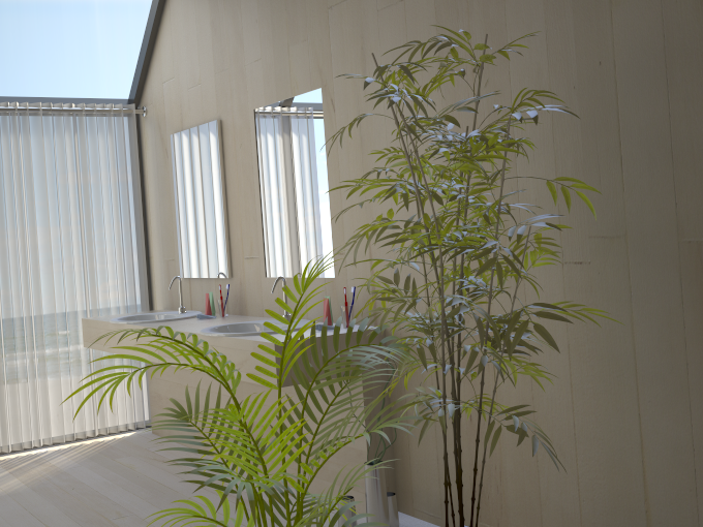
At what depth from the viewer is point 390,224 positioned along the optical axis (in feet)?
8.46

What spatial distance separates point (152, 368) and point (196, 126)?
5.17ft

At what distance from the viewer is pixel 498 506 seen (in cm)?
336

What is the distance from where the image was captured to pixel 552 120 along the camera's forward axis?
2.99 metres

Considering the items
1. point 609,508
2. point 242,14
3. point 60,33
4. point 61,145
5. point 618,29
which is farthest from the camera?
point 60,33

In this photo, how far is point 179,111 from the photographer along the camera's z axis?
214 inches

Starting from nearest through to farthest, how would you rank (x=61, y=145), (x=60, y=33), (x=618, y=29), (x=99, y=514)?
(x=618, y=29) < (x=99, y=514) < (x=61, y=145) < (x=60, y=33)

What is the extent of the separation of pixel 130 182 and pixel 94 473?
1.91 metres

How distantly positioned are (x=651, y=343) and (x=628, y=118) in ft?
2.21

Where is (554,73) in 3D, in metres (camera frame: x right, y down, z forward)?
(0.66, -0.62, 2.96)

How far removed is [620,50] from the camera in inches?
108

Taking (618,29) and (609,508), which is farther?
(609,508)

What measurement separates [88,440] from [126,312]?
0.83 metres

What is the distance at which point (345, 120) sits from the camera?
13.0 feet

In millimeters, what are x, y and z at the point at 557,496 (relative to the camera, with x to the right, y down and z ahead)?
(690, 779, 3107)

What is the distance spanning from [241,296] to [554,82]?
2.45 meters

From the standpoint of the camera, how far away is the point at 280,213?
4519 millimetres

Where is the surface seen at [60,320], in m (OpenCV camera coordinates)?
(-1.78, 0.35, 5.57)

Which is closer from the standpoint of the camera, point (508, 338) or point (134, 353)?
point (508, 338)

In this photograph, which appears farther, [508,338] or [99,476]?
[99,476]

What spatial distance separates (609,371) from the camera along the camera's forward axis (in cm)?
288

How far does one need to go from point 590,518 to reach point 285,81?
8.01 ft

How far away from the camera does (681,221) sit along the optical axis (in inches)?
103
